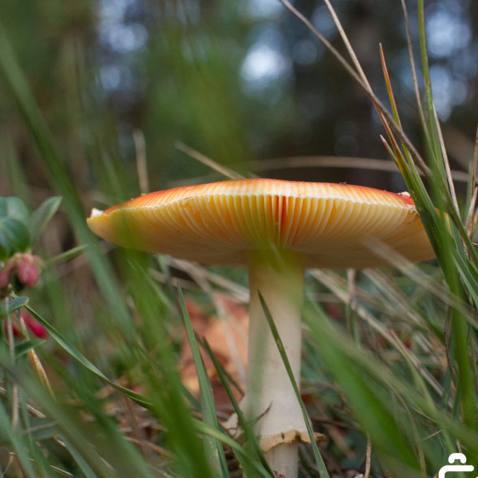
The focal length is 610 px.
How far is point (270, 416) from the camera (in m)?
0.222
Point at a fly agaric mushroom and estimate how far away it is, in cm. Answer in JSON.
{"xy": [272, 265], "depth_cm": 20.6}
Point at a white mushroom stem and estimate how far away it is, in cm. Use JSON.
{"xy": [269, 362], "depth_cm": 23.0}
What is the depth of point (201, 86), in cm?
11.5
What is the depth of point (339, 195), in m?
0.180
